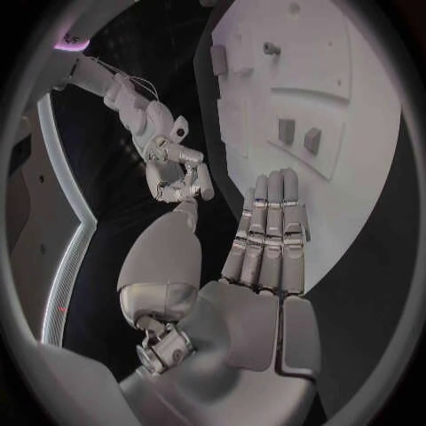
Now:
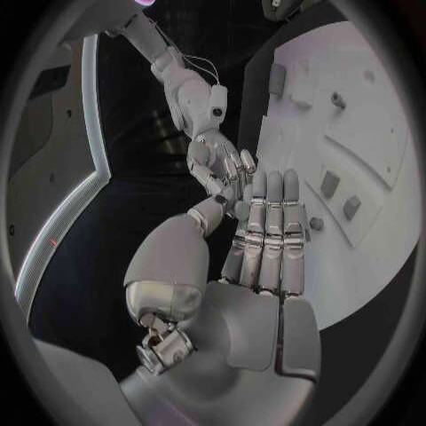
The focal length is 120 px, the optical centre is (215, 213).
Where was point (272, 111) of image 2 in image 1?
[224, 91]
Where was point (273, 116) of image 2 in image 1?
[226, 95]
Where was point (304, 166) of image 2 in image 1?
[262, 127]
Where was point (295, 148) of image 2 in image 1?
[251, 115]
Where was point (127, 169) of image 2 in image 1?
[110, 208]
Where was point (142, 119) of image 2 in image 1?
[111, 153]
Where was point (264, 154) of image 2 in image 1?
[227, 136]
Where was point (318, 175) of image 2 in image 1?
[276, 128]
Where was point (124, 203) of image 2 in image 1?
[116, 241]
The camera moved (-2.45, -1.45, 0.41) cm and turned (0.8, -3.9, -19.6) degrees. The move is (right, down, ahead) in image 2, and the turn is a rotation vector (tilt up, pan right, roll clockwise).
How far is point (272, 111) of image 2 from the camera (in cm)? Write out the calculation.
In image 1: (224, 91)
Lens distortion: too large to triangulate
Depth by eye ≈ 24.5 cm
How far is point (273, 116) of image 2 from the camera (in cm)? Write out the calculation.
In image 1: (226, 95)
Lens distortion: too large to triangulate
Depth by eye ≈ 24.4 cm
